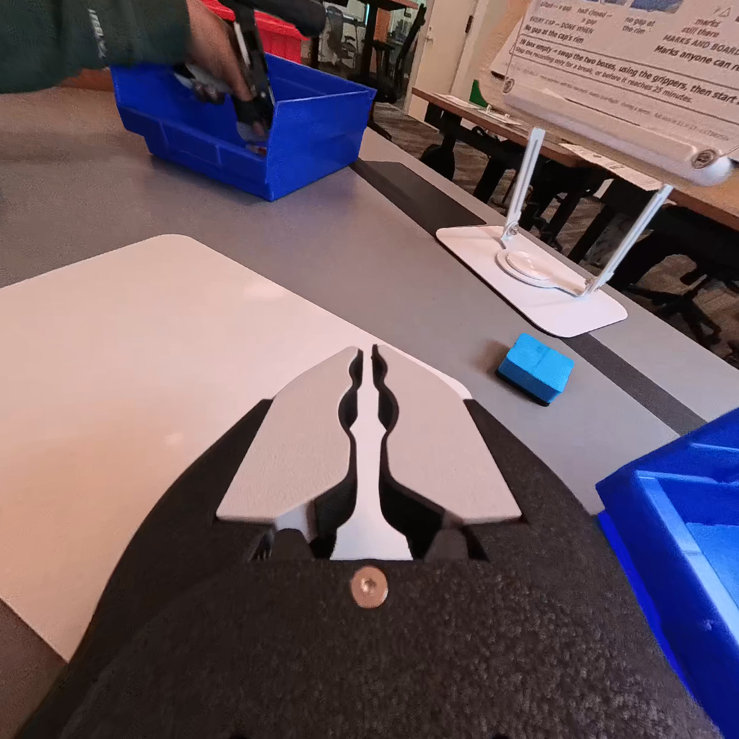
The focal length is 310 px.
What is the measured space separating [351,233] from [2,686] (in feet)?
1.32

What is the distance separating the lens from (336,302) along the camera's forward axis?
11.17 inches

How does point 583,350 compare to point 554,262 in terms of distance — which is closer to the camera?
point 583,350

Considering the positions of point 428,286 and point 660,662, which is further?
point 428,286

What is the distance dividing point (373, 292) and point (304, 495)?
0.26 metres

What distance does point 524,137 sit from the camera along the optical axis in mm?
1449

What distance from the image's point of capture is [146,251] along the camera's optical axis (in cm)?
27.4

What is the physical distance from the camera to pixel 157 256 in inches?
10.74

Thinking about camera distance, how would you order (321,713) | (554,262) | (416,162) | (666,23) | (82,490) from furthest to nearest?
(416,162)
(554,262)
(666,23)
(82,490)
(321,713)

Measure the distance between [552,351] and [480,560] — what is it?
255mm

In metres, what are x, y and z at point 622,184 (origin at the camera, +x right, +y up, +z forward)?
(1.023, 0.747, 1.256)

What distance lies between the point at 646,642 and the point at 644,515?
14.0 cm

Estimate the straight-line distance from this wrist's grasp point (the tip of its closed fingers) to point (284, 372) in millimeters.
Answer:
96

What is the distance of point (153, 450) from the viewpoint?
0.17 m

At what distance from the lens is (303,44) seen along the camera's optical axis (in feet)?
14.43

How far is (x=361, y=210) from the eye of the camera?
43.1 centimetres

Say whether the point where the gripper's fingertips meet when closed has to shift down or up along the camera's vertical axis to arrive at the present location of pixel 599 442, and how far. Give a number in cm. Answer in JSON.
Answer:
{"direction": "down", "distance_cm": 6.4}

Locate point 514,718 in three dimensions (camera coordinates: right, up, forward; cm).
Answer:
(1.8, -4.2, 3.8)

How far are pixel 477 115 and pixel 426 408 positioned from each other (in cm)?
210.7

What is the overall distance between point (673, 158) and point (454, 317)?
0.19 m

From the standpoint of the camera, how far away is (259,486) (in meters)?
0.07

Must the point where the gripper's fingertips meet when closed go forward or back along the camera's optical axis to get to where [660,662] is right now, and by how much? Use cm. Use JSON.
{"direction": "back", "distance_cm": 9.9}

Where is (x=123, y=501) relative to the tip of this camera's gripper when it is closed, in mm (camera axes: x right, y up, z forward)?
(-117, -71, 4)

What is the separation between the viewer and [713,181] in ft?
0.72

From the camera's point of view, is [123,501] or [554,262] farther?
[554,262]

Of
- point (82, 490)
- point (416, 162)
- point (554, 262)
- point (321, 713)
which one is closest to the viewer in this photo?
point (321, 713)

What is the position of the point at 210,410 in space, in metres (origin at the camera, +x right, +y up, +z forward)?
(-0.096, -0.025, 0.188)
